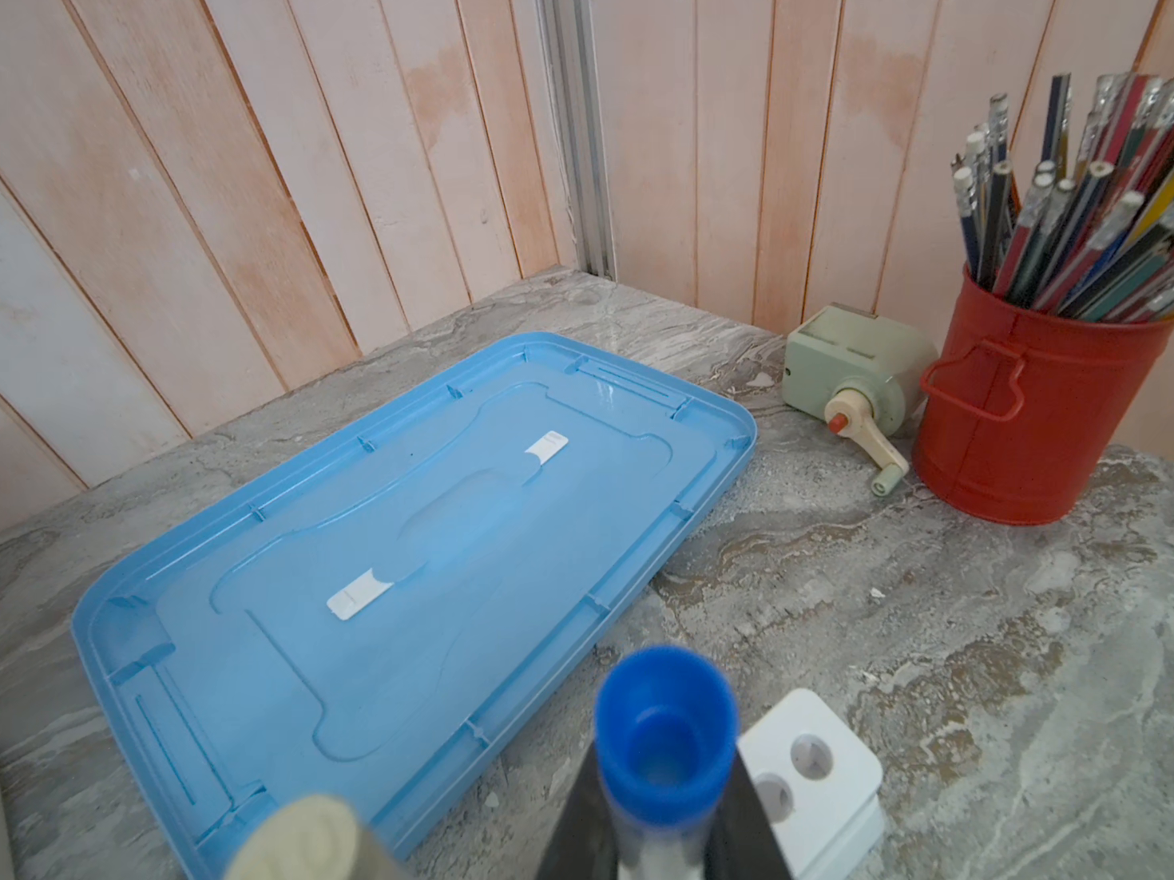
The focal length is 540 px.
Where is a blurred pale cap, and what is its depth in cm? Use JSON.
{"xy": [298, 860], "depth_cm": 6.2}
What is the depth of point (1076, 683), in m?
0.237
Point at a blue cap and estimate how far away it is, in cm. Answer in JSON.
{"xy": [665, 731], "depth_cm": 6.8}
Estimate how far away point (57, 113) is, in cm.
31.2
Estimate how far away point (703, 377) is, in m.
0.431
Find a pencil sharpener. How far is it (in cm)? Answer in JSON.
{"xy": [853, 369], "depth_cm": 33.8}
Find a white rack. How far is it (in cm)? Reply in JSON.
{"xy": [813, 780], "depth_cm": 16.9}
